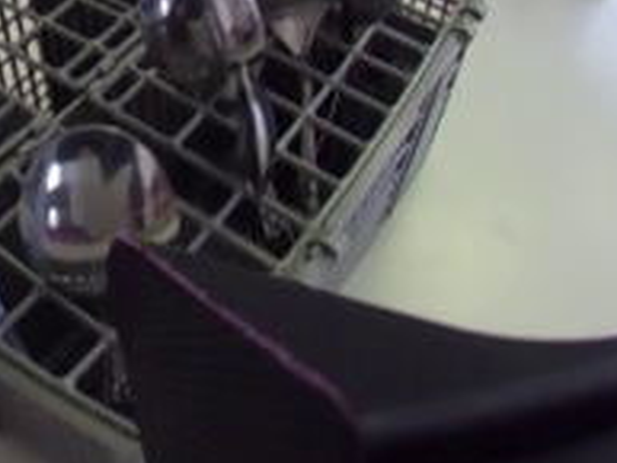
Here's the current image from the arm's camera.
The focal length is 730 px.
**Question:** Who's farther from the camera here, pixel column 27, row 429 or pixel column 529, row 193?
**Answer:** pixel column 529, row 193

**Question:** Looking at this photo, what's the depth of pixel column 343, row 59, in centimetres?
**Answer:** 20.1 centimeters

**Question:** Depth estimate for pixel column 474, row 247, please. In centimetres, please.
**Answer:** 31.9 centimeters

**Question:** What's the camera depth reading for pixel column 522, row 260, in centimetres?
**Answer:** 32.0 centimeters

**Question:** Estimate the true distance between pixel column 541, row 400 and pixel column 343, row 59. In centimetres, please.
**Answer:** 15.9 centimeters

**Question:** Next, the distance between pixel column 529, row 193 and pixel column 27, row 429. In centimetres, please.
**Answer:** 24.2 centimeters

